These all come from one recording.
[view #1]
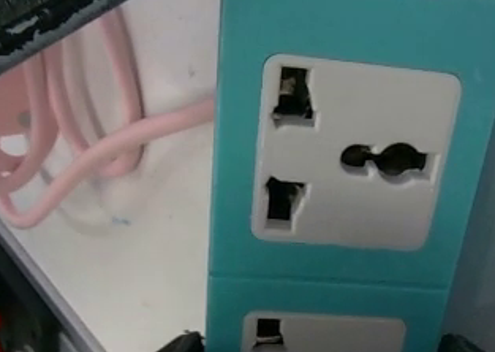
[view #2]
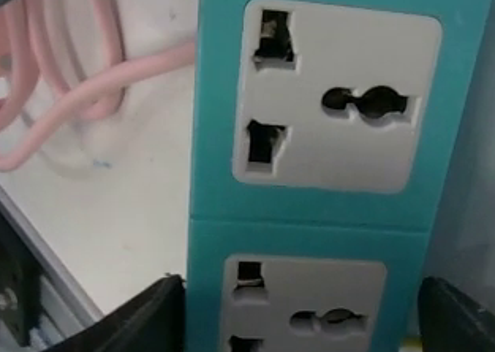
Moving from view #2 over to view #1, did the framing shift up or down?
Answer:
Up.
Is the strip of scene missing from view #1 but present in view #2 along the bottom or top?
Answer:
Bottom.
